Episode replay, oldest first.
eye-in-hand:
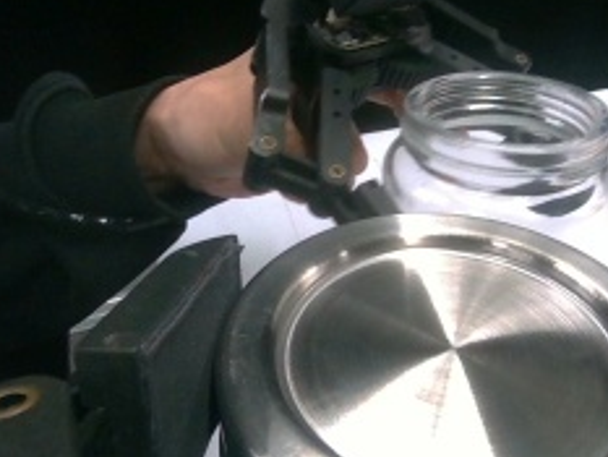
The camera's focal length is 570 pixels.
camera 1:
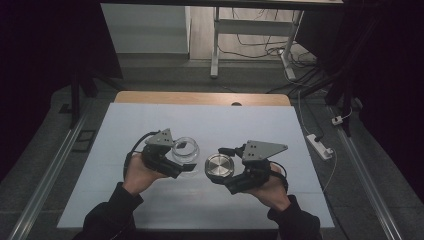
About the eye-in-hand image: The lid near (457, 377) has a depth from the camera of 7.5 cm.
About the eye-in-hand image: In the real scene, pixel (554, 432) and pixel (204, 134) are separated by 21.8 cm, point to point.
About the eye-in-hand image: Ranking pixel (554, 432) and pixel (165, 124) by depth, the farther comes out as pixel (165, 124).
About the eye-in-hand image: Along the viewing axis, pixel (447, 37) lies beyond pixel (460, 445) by 15.6 cm.
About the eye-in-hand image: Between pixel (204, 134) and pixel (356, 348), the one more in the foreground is pixel (356, 348).
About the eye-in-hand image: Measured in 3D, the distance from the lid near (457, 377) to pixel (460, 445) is 1.0 cm.
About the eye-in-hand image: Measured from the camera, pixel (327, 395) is 7.4 cm away.
